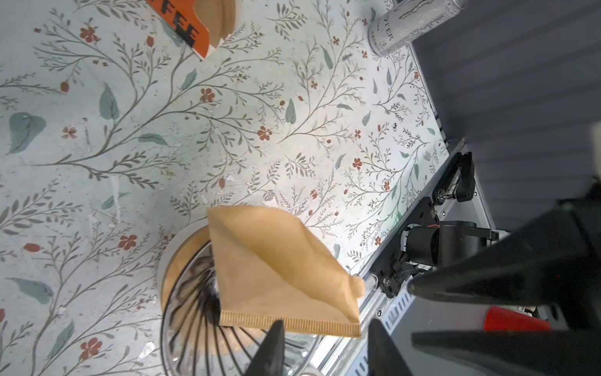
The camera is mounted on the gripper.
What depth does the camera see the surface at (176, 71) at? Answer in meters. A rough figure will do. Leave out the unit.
0.29
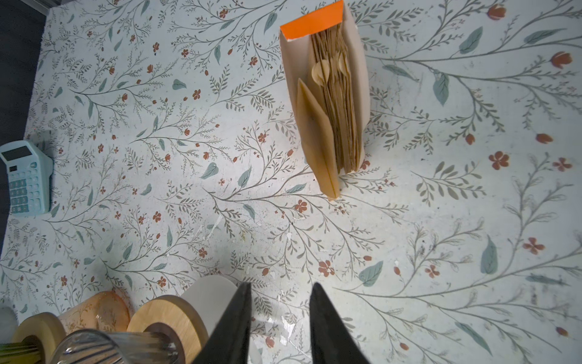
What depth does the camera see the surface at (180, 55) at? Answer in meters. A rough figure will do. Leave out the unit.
0.36
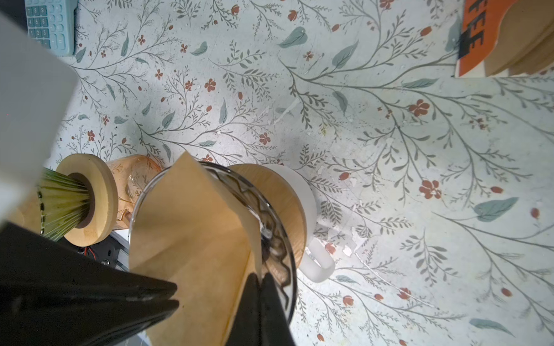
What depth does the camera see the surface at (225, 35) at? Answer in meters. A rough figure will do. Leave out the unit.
0.27
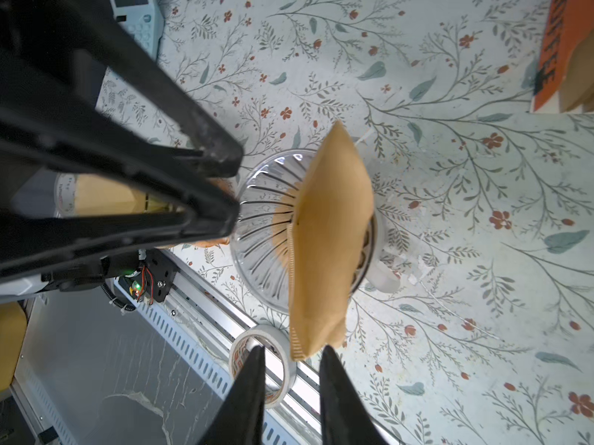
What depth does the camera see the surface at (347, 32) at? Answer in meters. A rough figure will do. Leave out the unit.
0.32
